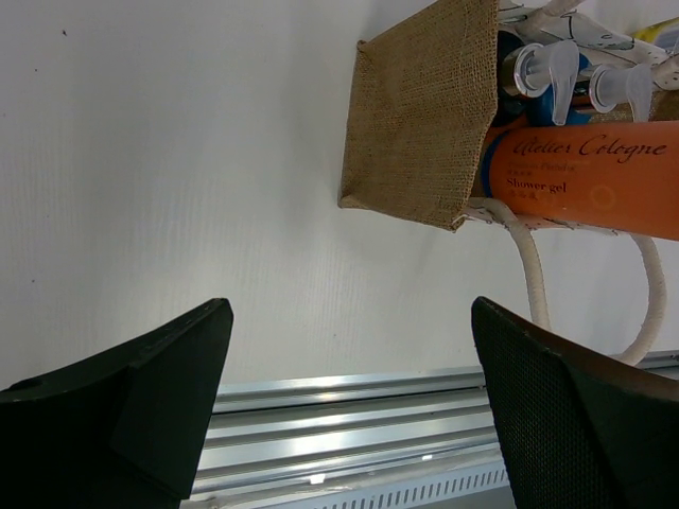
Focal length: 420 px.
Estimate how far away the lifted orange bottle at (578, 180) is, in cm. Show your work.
Real span ≈ 5.0 cm
Edges: (578, 126), (578, 222)
Apparent span = 222 - 126 = 96 px
Depth = focal length * real span / apparent span = 420 * 5.0 / 96 = 21.9 cm
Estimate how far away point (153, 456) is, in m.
0.093
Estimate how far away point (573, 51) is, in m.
0.206
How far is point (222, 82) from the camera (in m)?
0.310
